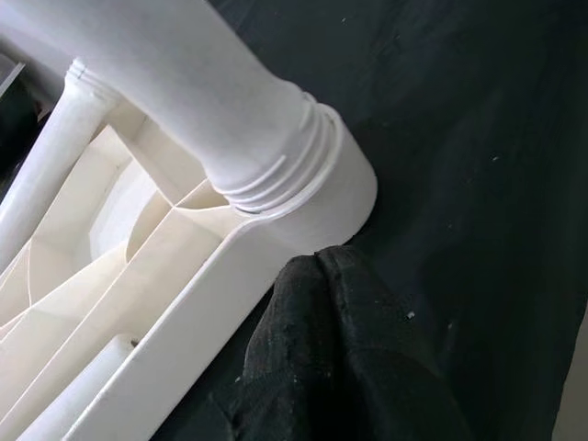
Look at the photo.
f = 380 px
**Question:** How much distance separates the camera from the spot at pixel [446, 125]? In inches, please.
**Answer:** 6.6 in.

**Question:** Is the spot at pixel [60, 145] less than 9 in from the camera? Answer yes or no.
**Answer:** No.

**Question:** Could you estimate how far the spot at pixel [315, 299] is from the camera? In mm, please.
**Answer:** 71 mm.

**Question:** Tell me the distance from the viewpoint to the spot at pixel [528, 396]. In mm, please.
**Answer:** 109 mm.

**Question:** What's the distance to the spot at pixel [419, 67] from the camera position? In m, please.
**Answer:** 0.194 m.

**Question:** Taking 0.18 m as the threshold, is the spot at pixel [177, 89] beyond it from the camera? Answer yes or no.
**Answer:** No.

